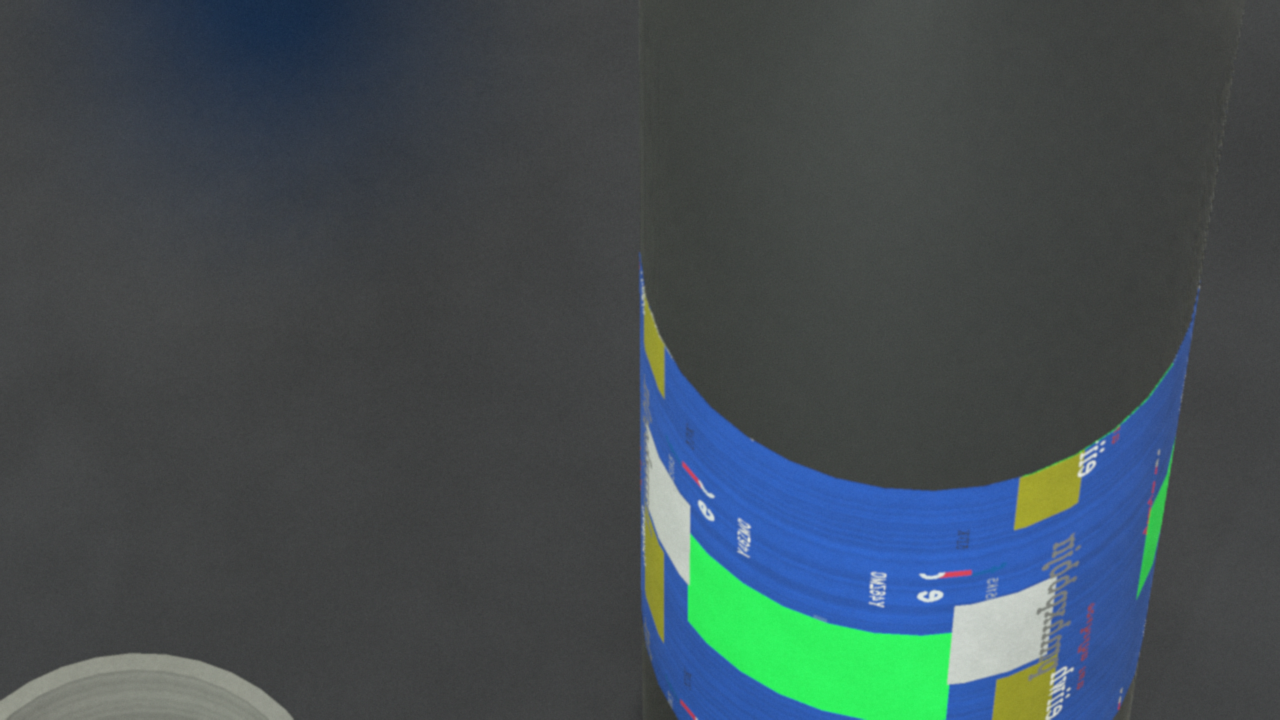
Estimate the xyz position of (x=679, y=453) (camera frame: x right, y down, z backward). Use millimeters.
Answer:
(6, 15, -850)

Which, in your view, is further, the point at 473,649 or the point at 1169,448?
the point at 473,649

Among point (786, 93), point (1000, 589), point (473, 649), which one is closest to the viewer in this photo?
point (786, 93)

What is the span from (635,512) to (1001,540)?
17.0 centimetres

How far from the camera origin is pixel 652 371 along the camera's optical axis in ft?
2.783

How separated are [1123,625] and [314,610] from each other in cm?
16.6

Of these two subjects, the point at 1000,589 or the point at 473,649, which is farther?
the point at 473,649

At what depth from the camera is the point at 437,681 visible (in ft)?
3.203

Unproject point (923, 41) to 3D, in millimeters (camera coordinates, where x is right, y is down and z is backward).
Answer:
(39, -44, -738)

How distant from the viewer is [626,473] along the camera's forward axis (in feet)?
3.278

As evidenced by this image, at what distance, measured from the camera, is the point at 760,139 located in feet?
2.478

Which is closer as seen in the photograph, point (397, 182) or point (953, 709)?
point (953, 709)

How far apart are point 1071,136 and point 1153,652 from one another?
0.811 feet

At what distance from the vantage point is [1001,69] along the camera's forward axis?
741 mm

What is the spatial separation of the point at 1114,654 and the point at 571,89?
200 millimetres

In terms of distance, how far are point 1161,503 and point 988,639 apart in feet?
0.133

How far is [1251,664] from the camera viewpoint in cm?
97.8

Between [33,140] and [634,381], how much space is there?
0.129 m

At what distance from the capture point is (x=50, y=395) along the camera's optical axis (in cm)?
100.8

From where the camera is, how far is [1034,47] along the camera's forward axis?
0.740m

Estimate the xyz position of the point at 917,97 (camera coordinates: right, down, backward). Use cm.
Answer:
(3.8, -3.6, -74.3)

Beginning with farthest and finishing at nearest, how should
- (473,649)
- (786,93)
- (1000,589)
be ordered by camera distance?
1. (473,649)
2. (1000,589)
3. (786,93)

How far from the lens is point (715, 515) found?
2.796 feet
